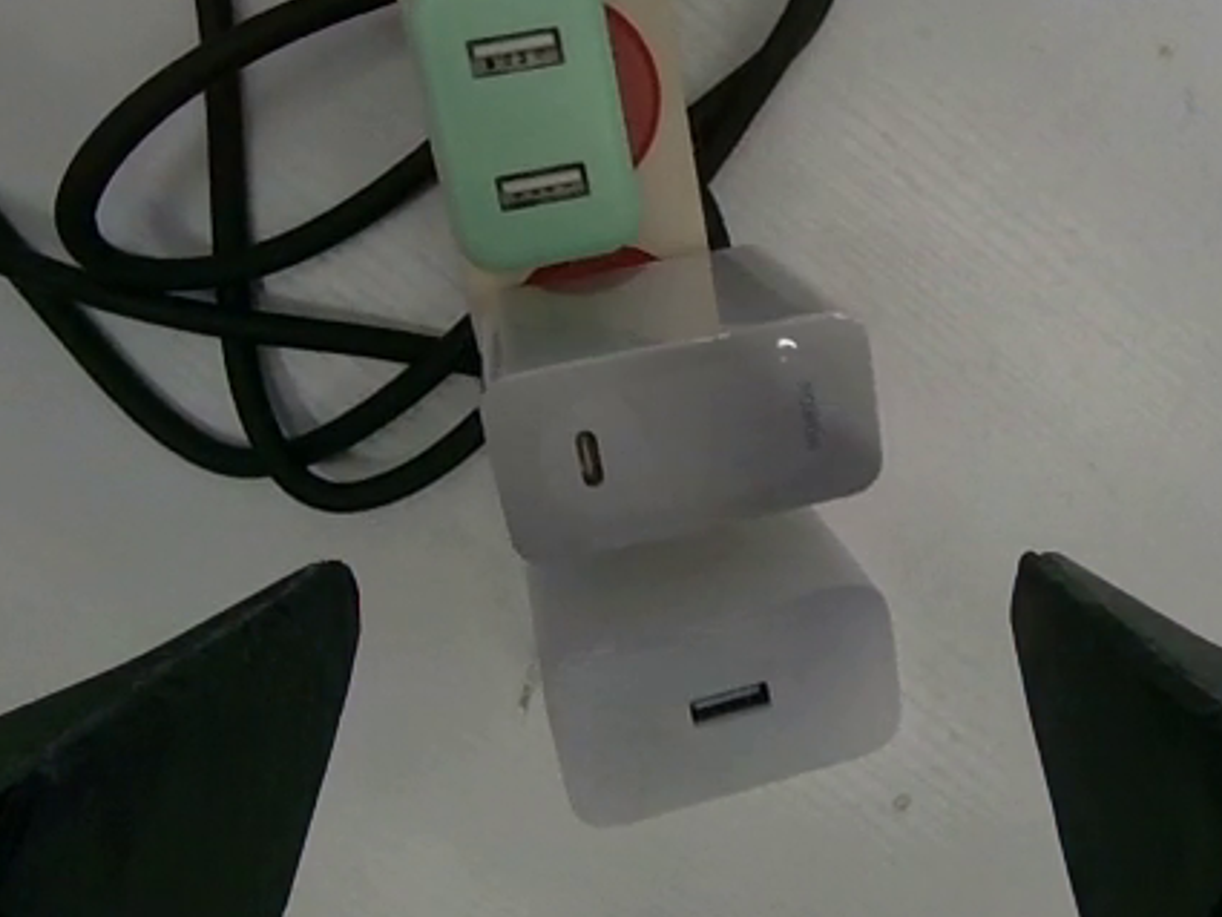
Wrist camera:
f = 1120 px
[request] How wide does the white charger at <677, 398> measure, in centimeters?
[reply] Maybe 5.4 cm.
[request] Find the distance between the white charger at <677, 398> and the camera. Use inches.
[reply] Roughly 6.1 in.
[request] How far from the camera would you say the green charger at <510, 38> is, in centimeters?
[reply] Close to 14.8 cm.
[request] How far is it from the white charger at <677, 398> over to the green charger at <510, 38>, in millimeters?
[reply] It's about 53 mm.
